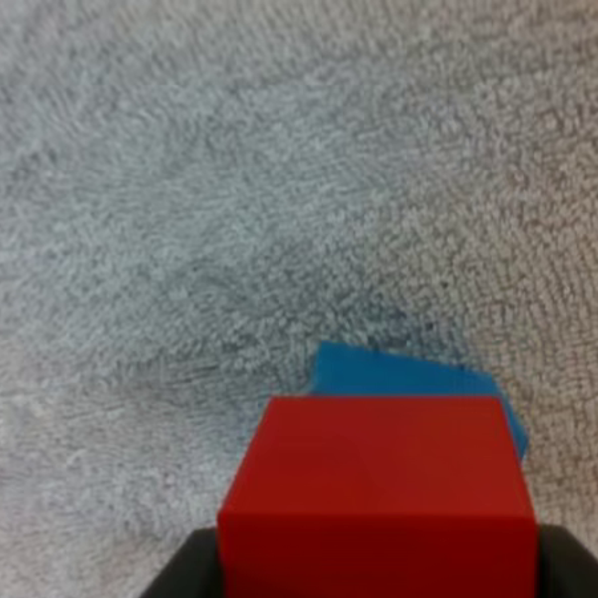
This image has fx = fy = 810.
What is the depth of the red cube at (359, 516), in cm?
9.0
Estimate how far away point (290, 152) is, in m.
0.160
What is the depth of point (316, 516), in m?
0.092
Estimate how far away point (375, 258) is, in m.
0.164
